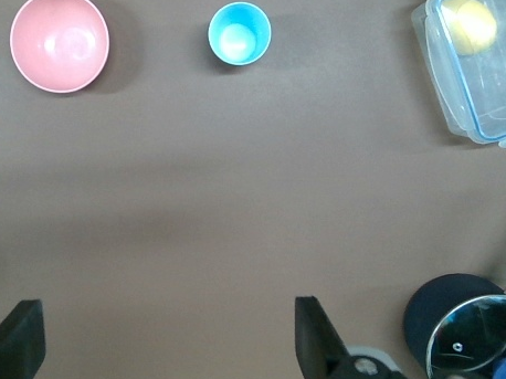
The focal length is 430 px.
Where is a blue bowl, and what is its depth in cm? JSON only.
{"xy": [239, 29], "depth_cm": 59.7}
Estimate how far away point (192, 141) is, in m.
0.624
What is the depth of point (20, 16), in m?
0.575
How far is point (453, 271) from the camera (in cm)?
62.1
